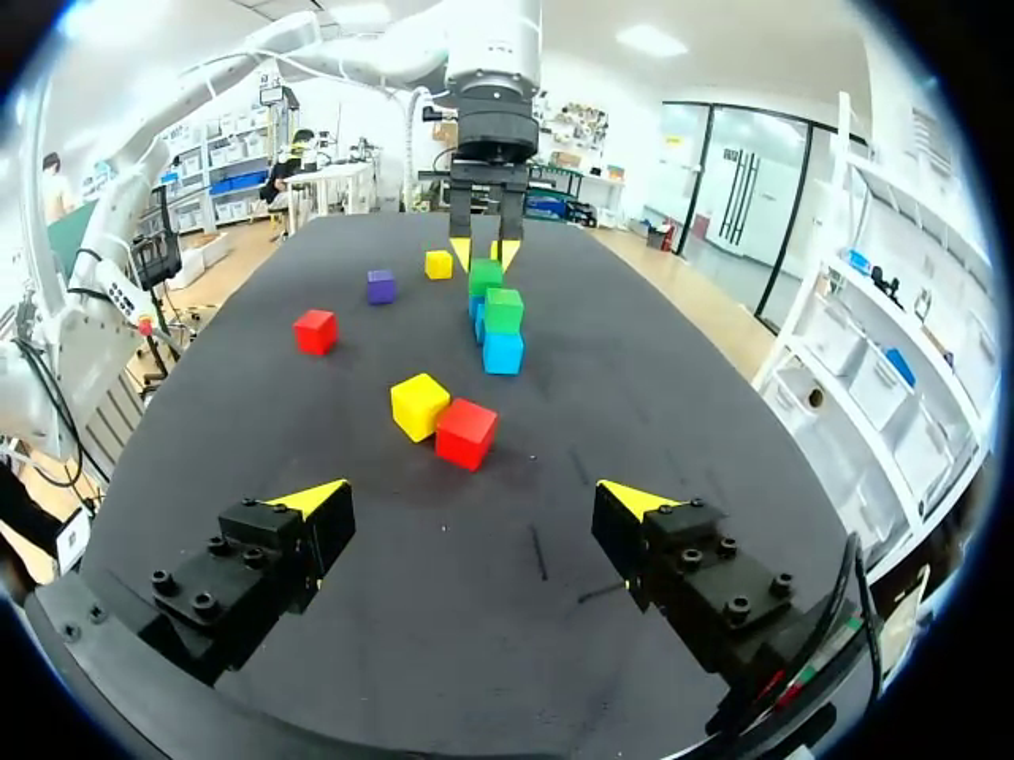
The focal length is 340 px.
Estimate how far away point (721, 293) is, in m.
2.956
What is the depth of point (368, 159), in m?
2.929
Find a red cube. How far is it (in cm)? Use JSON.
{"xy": [466, 428], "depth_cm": 20.3}
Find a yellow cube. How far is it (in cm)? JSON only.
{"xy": [420, 399], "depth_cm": 21.5}
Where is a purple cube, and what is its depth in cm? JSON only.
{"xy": [382, 292], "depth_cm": 36.5}
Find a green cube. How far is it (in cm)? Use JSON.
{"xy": [504, 307], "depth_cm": 27.6}
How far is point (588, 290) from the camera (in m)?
0.471
